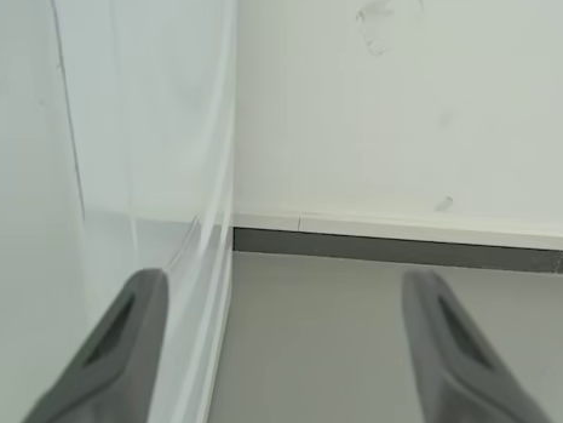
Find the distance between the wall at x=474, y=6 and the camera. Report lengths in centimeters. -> 75.0 cm
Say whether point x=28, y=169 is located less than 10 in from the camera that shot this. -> Yes
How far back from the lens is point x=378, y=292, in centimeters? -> 87.4 cm
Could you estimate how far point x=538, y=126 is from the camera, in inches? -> 32.0 in
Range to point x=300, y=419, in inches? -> 26.4 in
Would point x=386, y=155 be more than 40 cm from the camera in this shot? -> Yes
